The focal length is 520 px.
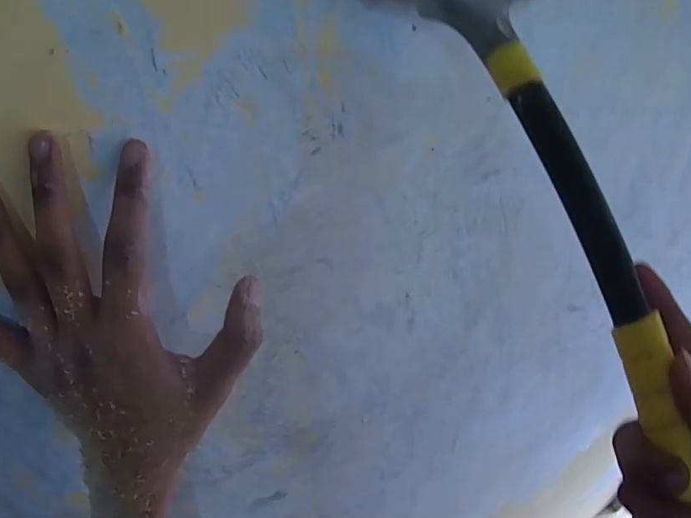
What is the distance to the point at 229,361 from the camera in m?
0.233

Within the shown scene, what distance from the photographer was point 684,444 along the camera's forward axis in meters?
0.173

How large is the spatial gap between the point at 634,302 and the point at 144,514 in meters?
0.261

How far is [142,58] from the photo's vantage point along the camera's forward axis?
19.4 centimetres

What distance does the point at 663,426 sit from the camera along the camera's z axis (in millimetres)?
180

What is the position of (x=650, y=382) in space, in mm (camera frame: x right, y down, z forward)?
(126, 48, 182)

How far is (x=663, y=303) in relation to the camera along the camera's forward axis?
19.2 centimetres

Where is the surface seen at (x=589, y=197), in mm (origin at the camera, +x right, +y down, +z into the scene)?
(101, -27, 198)

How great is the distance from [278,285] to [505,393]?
1.036ft

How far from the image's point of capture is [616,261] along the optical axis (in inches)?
7.61

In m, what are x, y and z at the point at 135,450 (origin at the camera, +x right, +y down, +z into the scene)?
(-0.103, 0.093, 0.227)

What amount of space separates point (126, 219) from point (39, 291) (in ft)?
0.172

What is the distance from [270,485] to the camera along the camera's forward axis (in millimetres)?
397

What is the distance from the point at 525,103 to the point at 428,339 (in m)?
0.220

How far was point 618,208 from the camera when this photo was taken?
426mm

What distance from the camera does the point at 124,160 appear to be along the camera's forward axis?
20.5 centimetres
